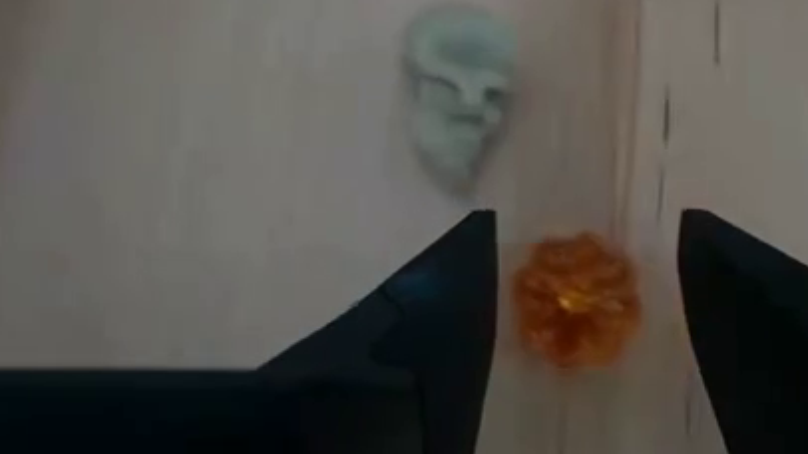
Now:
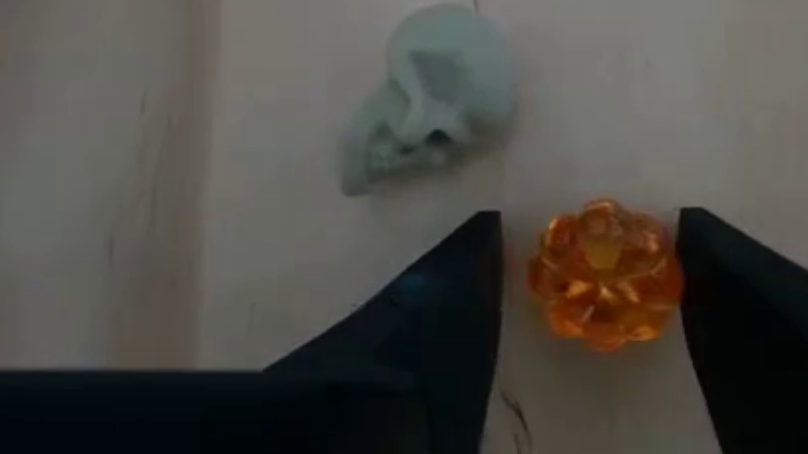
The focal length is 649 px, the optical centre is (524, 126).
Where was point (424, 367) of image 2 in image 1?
on the gripper
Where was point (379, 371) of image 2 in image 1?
on the gripper
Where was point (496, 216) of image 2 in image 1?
on the gripper
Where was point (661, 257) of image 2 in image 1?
moved
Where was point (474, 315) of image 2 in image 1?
on the gripper
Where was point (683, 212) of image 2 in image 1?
on the gripper
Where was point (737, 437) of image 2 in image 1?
on the gripper
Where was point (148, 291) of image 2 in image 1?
out of view
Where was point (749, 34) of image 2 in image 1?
out of view
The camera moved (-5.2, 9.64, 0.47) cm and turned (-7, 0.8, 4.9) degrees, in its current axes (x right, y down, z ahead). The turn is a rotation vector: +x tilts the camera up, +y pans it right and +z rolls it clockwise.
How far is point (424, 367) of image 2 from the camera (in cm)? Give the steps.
Same point in image 1: it moves with the camera, so can't triangulate
Estimated depth: about 6.0 cm
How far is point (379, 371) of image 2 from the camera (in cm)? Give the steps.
Same point in image 1: it moves with the camera, so can't triangulate
Estimated depth: about 5.7 cm
